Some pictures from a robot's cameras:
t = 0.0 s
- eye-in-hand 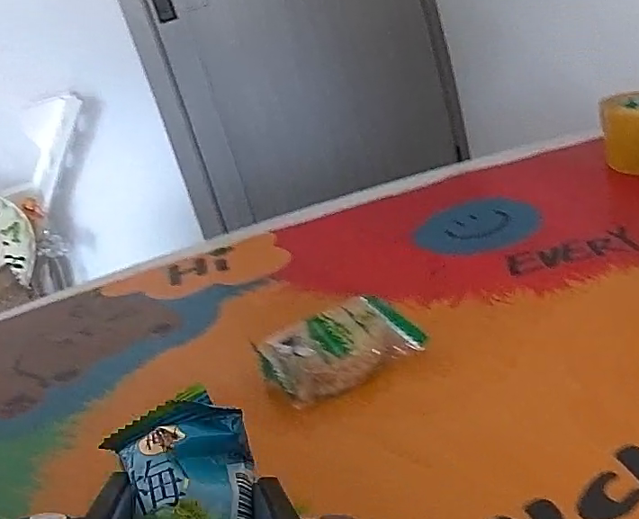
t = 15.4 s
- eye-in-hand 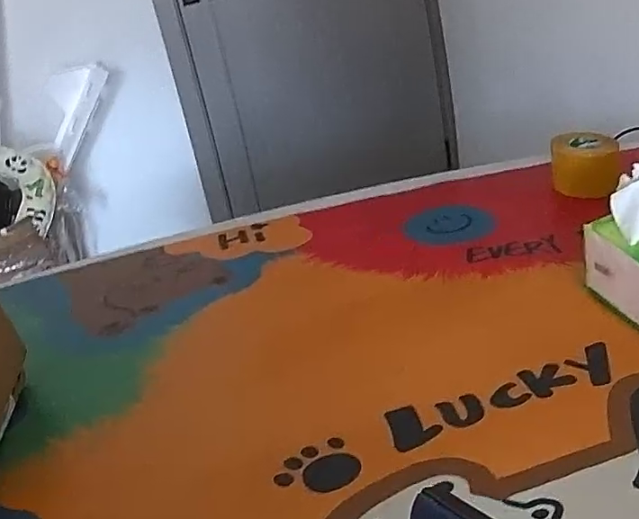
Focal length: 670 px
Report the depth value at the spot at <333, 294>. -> 0.60 m
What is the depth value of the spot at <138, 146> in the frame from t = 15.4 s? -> 2.13 m
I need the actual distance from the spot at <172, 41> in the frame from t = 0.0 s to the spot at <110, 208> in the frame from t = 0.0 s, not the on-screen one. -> 0.54 m
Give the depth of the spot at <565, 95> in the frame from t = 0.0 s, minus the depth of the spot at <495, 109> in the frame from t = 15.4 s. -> -0.51 m
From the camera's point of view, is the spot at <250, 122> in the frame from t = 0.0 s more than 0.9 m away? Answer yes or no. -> yes
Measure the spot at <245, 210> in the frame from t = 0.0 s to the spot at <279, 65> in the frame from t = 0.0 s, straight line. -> 0.46 m
